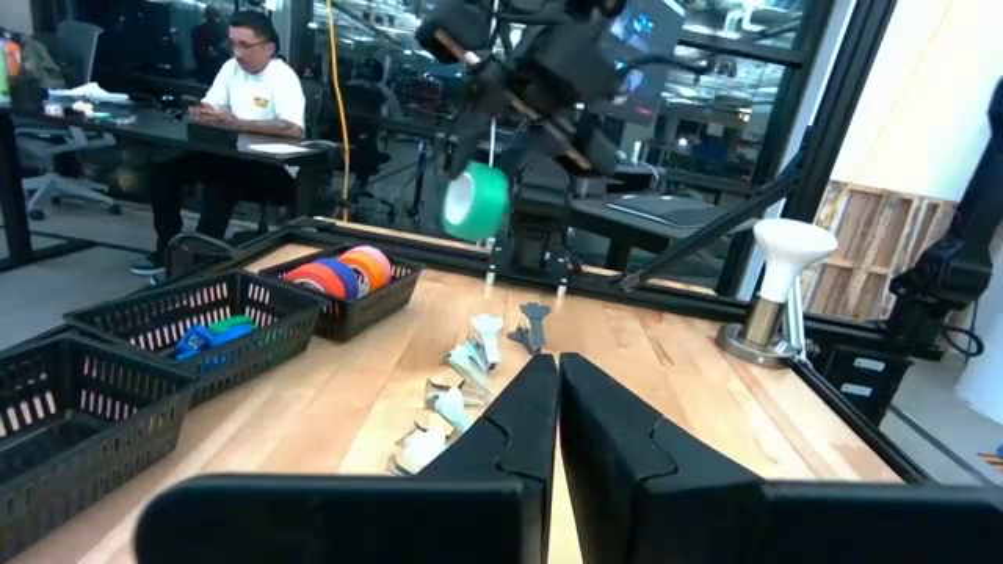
Looking at the picture, what's the actual width of the green tape roll in mm?
Answer:
53 mm
Which is farther from the spot the photo was taken from, the green tape roll or the table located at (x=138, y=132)?
Answer:
the table
